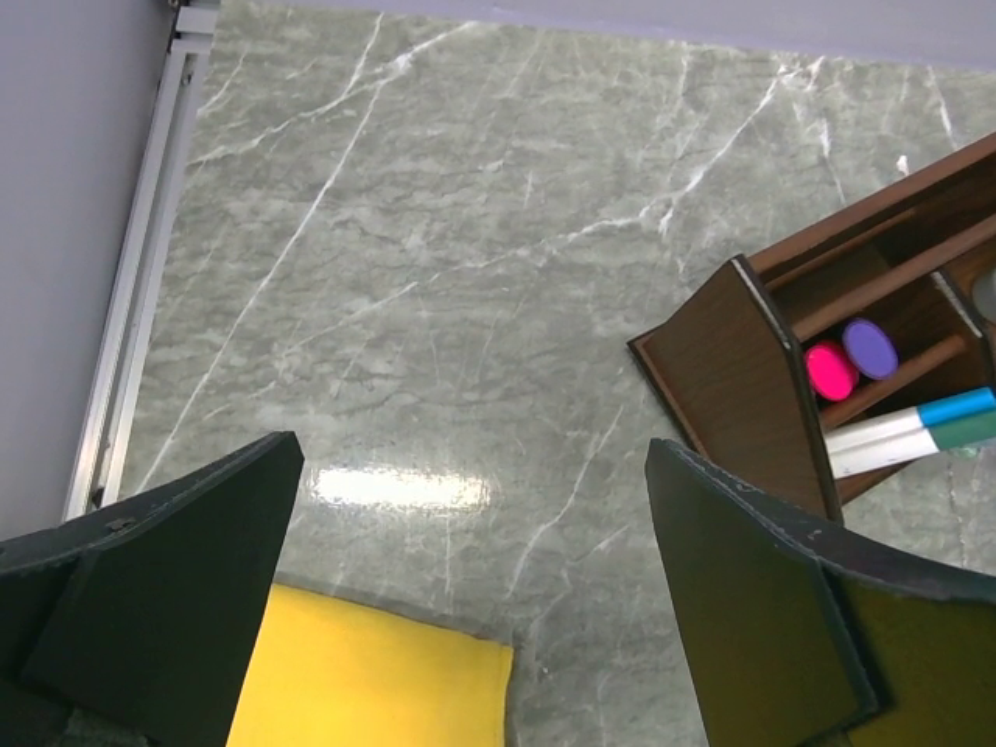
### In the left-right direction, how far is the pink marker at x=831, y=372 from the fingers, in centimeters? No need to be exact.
Right by 15 centimeters.

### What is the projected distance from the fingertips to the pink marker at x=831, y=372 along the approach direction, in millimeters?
94 millimeters.

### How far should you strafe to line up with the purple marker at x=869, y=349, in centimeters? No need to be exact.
Right by 16 centimeters.

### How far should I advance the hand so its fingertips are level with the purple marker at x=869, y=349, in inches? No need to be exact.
3 inches.

